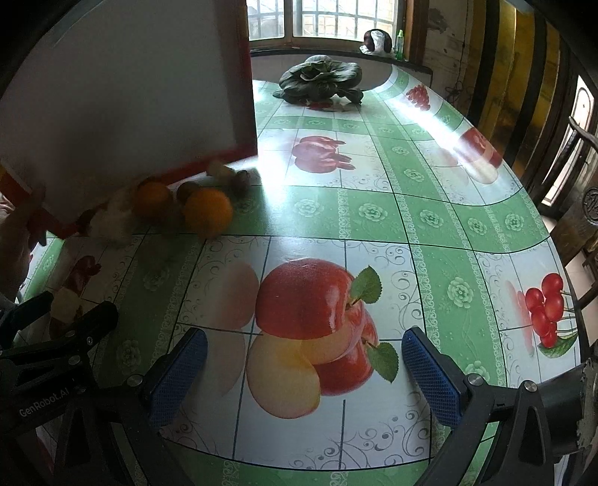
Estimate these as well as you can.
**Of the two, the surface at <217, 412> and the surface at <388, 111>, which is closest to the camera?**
the surface at <217, 412>

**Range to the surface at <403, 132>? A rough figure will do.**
277 mm

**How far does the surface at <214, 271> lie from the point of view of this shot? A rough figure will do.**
139 mm

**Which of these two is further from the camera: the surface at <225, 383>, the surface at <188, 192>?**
the surface at <188, 192>

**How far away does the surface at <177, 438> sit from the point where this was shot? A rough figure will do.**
79 mm

